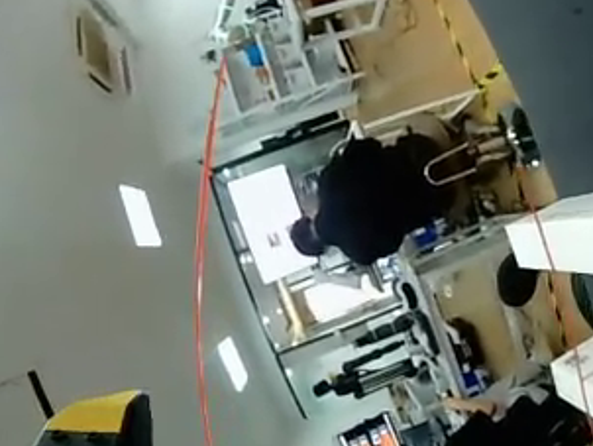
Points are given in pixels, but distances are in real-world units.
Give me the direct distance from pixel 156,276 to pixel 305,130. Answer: about 3.46 m
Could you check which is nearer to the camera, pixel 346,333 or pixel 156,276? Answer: pixel 156,276
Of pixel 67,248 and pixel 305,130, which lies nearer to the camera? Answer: pixel 67,248
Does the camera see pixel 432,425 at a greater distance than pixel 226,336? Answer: no
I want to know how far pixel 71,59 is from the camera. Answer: about 3.03 m
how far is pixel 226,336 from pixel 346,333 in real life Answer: about 1.98 m
